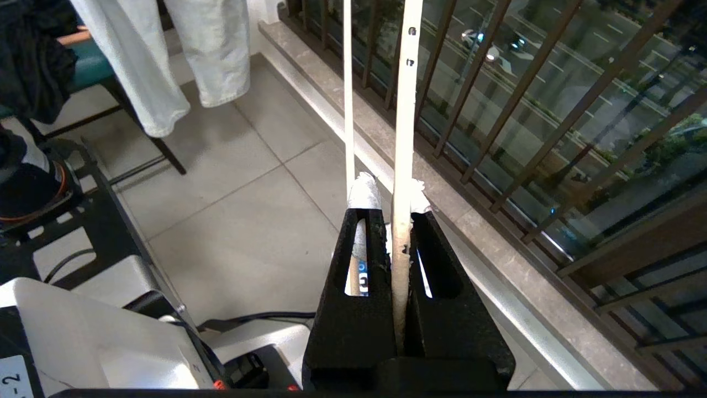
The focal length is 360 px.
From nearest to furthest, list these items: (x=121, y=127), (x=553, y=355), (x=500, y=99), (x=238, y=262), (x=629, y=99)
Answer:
(x=629, y=99), (x=500, y=99), (x=553, y=355), (x=238, y=262), (x=121, y=127)

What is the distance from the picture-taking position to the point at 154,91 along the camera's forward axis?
3.219 feet

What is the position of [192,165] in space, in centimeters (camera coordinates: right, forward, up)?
(-68.6, 151.5, 14.0)

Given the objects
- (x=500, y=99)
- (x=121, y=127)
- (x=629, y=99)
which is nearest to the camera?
(x=629, y=99)

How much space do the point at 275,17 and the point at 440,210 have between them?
108.9 centimetres

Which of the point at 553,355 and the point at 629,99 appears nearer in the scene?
the point at 629,99

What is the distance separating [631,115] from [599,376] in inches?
26.67

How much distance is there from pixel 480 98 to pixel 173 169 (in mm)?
1240

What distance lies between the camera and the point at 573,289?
0.977m

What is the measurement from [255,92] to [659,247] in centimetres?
158.4

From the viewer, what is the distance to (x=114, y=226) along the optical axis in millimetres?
413

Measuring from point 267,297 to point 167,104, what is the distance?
0.696 m

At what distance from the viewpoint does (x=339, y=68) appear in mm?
1358

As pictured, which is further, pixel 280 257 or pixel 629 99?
pixel 280 257

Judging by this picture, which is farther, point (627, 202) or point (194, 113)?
point (194, 113)

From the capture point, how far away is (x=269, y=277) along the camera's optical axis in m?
1.292

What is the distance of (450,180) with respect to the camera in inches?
45.26

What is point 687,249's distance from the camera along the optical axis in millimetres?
709

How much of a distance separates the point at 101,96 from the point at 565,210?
179.6cm

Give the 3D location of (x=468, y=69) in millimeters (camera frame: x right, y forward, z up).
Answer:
(284, 907, 326)

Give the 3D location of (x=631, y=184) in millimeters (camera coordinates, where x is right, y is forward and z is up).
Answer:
(574, 742, 28)

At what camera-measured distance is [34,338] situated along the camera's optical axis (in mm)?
164

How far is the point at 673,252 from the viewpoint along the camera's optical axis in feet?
2.404
